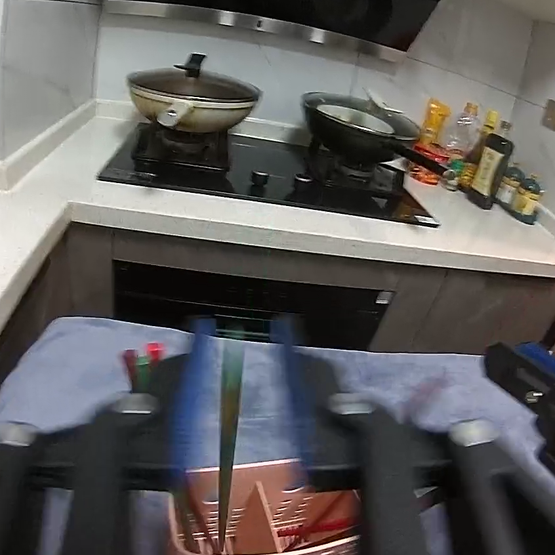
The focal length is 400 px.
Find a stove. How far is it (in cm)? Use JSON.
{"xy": [218, 163], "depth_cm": 93.9}
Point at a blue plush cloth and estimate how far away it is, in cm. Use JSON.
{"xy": [72, 370], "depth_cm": 43.5}
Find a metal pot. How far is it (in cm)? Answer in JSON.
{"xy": [182, 98], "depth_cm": 81.3}
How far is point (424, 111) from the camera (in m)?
1.232
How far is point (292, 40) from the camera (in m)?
1.122
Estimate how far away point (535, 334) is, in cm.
95.4
